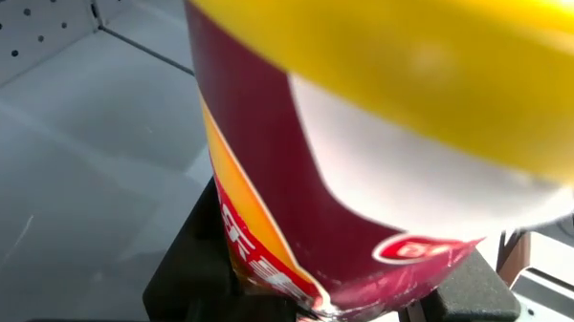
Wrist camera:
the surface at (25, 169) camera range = 19.8 cm
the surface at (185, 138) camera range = 24.0 cm
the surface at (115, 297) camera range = 17.1 cm
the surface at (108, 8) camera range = 27.0 cm
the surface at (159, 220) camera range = 20.1 cm
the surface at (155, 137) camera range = 23.4 cm
